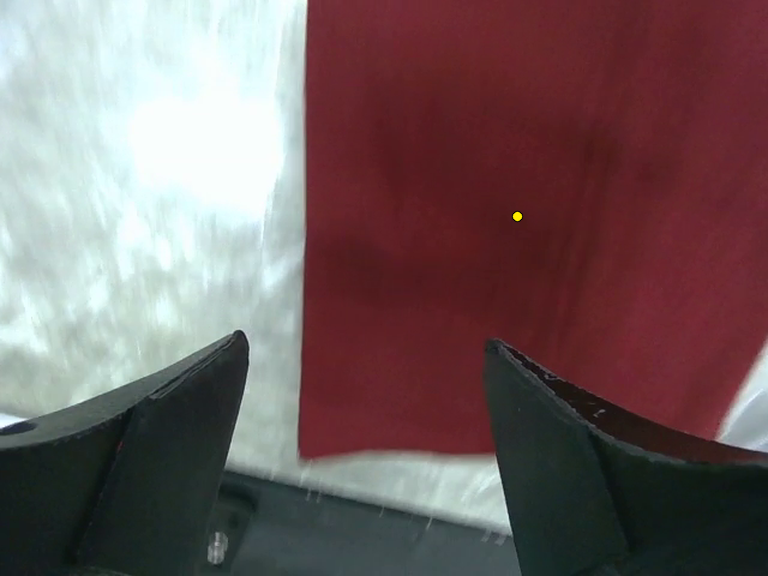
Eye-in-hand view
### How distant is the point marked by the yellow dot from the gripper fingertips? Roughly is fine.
9 centimeters

